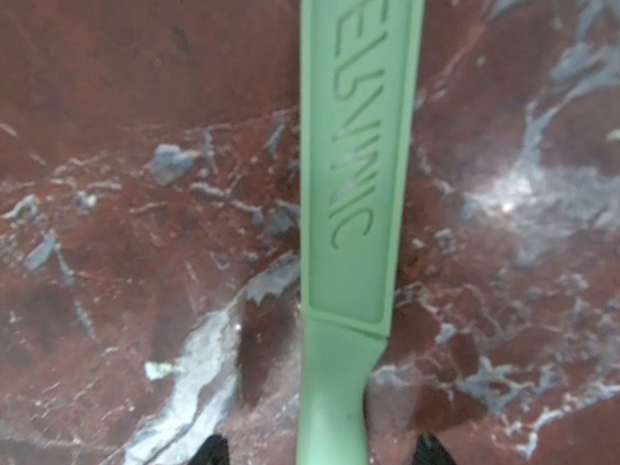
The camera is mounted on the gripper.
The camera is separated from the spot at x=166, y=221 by 0.086 m.
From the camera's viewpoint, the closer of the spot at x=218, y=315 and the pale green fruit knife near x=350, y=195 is the pale green fruit knife near x=350, y=195.
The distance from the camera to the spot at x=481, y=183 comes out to 0.075 m.
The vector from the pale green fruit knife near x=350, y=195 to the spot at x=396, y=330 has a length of 0.035 m.
